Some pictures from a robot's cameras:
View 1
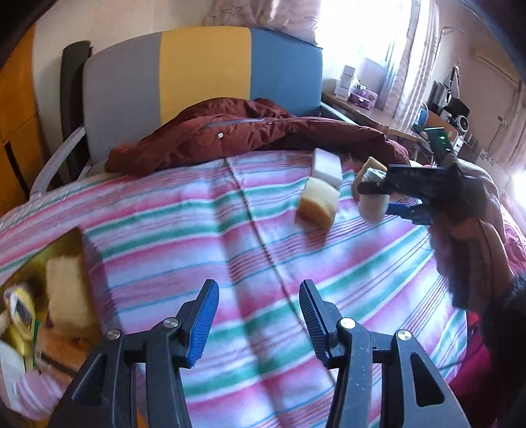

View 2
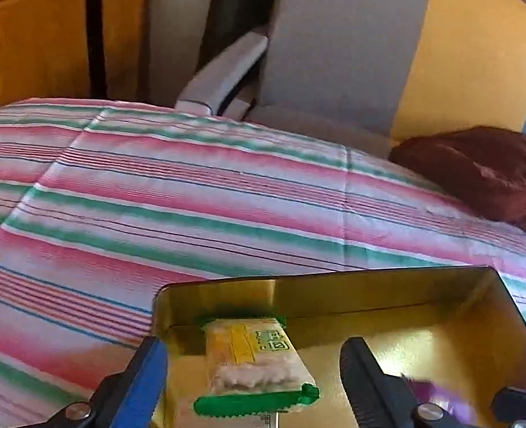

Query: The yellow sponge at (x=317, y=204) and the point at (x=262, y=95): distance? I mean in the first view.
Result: 72.5 cm
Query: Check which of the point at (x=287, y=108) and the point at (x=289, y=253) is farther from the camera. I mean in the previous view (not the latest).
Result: the point at (x=287, y=108)
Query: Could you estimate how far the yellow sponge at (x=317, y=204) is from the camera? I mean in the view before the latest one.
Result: 25.8 cm
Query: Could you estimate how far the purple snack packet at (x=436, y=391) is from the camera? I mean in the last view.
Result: 19.1 cm
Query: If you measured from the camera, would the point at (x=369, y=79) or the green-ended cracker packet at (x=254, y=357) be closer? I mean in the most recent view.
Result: the green-ended cracker packet at (x=254, y=357)
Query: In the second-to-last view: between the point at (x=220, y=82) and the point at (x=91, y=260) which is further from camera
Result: the point at (x=220, y=82)
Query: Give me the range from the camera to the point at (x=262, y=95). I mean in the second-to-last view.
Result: 73.4 cm
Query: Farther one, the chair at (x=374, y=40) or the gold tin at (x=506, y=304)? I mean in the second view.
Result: the chair
